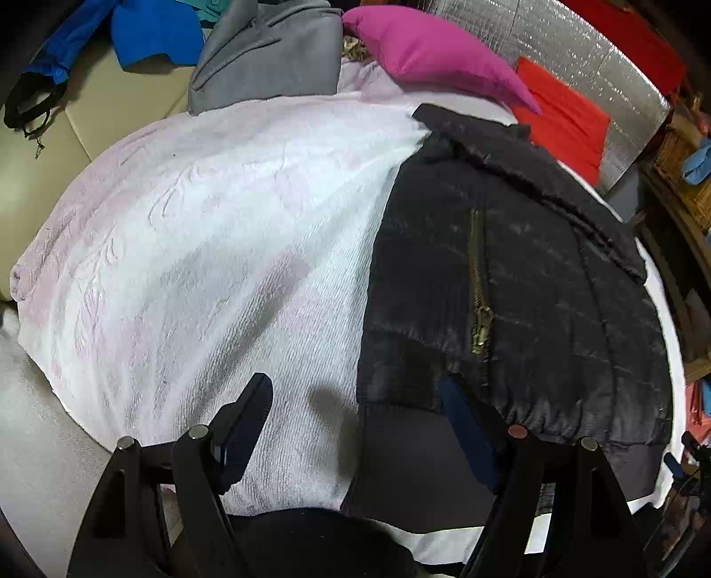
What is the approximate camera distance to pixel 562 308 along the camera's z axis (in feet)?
0.613

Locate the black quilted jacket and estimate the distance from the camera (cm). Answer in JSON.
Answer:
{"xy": [533, 276], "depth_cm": 19.9}

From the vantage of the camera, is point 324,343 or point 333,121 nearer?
point 324,343

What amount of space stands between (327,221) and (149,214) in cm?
15.0

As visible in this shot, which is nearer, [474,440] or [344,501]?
[474,440]

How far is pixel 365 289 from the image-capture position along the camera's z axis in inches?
6.49

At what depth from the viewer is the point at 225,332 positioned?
13.8cm

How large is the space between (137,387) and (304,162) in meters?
0.221

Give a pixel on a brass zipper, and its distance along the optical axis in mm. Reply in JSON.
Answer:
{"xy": [479, 284], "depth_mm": 178}

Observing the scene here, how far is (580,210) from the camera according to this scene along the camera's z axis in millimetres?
263

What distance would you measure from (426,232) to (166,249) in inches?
7.36

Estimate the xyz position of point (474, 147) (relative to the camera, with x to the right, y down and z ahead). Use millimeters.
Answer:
(138, -180, 257)

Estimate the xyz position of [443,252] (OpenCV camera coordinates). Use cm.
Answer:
(6.2, -3.6, 18.4)

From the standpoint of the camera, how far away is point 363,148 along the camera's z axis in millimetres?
252

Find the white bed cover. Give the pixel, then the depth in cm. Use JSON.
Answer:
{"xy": [213, 231], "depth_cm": 16.8}

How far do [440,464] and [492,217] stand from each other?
8.36 inches

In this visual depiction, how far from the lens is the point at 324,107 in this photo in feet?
1.030

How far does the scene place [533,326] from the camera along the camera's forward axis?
168 mm

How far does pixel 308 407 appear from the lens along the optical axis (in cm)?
13.1

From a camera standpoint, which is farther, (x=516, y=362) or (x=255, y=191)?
(x=255, y=191)
